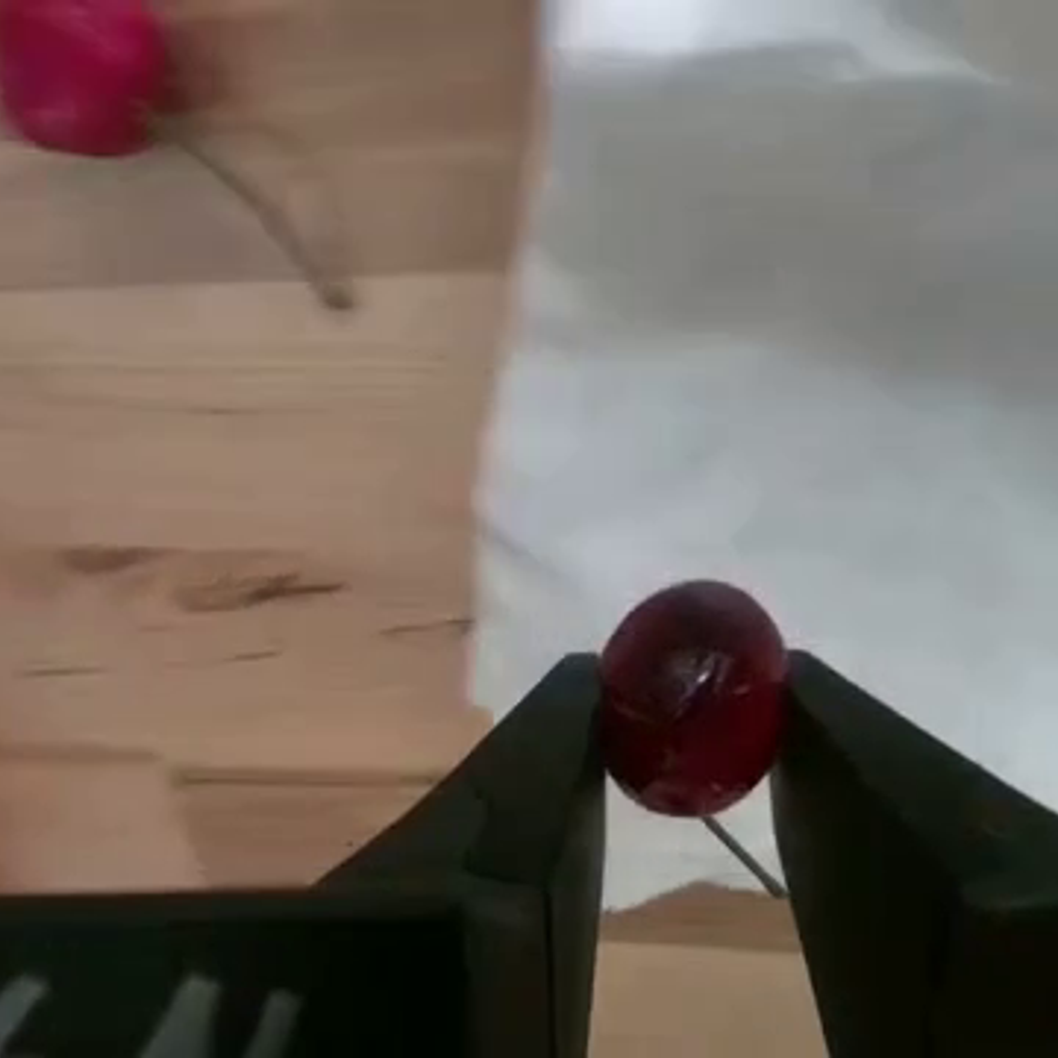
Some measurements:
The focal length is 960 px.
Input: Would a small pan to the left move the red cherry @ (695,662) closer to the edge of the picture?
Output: Yes.
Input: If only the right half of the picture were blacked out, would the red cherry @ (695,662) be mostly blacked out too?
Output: Yes.
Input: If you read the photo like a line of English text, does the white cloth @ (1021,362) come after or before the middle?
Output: After.
